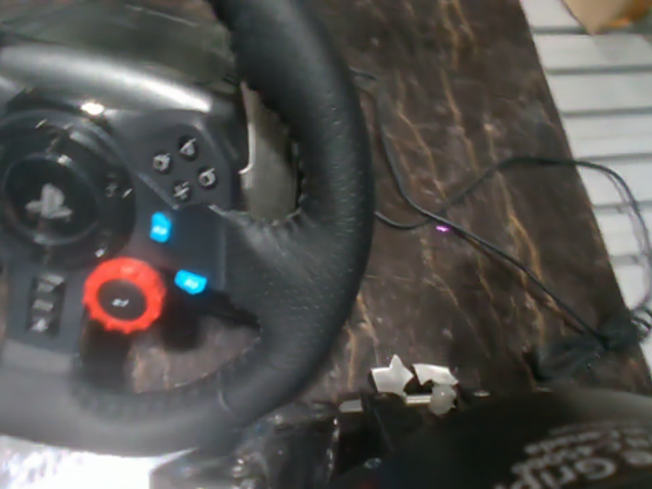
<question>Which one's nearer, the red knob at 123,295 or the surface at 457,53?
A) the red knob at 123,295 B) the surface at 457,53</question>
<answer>A) the red knob at 123,295</answer>
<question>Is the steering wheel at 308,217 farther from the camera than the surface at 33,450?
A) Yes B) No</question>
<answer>B) No</answer>
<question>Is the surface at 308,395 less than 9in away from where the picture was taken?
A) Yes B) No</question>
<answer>B) No</answer>
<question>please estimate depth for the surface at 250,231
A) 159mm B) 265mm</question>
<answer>B) 265mm</answer>
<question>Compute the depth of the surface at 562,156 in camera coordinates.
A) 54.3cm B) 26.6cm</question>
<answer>A) 54.3cm</answer>
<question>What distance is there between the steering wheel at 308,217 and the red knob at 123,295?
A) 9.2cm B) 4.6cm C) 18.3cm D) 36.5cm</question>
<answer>A) 9.2cm</answer>
